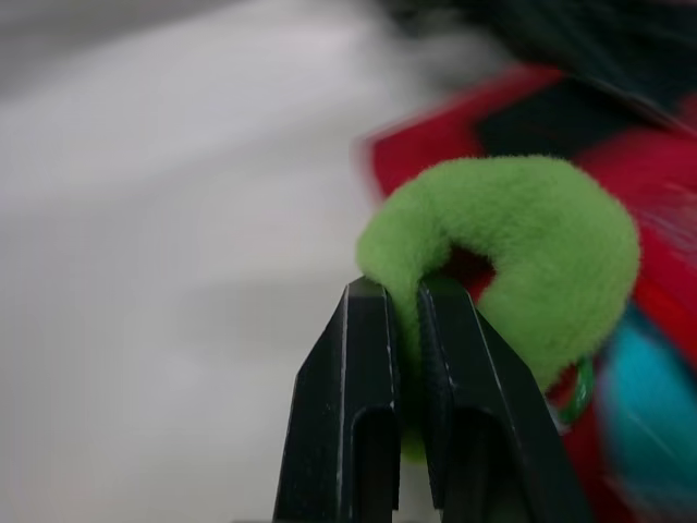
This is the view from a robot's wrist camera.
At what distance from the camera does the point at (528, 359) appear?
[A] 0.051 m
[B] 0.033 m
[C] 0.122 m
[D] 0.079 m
D
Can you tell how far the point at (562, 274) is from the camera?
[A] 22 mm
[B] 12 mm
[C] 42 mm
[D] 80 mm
D
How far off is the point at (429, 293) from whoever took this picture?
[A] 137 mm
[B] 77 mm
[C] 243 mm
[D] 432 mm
B
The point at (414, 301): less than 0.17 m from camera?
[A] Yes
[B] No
A
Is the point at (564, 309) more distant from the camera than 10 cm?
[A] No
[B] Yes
A
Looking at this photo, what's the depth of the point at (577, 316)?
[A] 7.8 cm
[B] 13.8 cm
A
